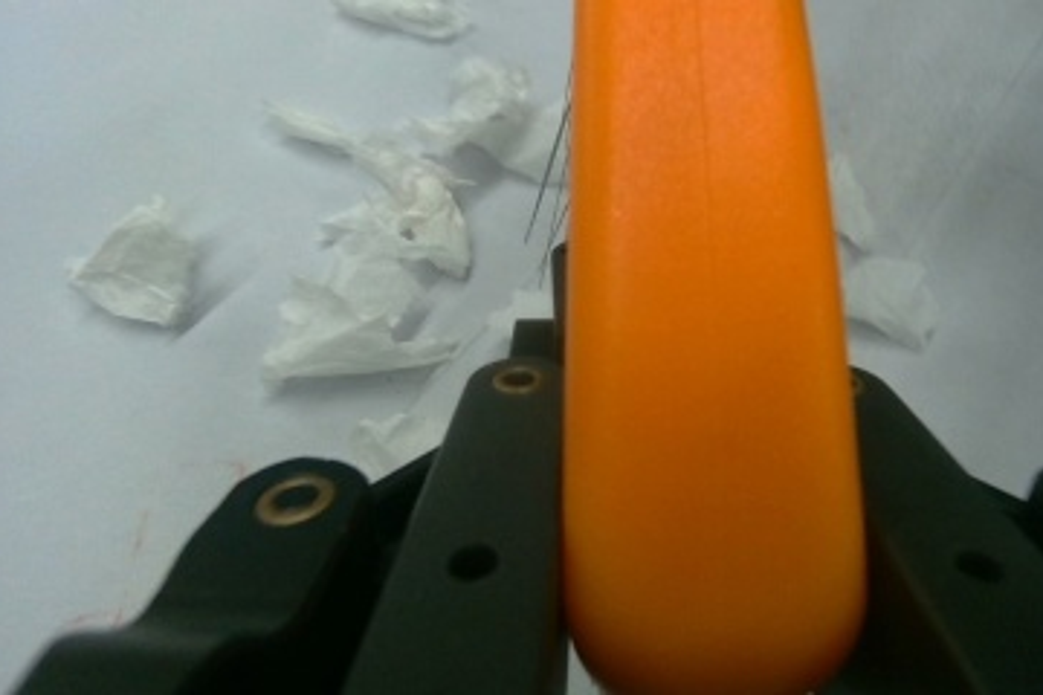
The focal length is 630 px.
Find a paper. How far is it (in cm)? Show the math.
Location: (131, 279)
Edges: (110, 235), (186, 310)
Size in pixels = sqrt((186 - 110)**2 + (310 - 235)**2) = 107 px
True size ~ 3.0 cm
Distance from the camera = focal length * true size / size in pixels = 630 * 3.0 / 107 = 17.7 cm
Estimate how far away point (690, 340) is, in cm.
6.3
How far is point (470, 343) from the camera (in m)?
0.187
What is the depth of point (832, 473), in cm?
6.2
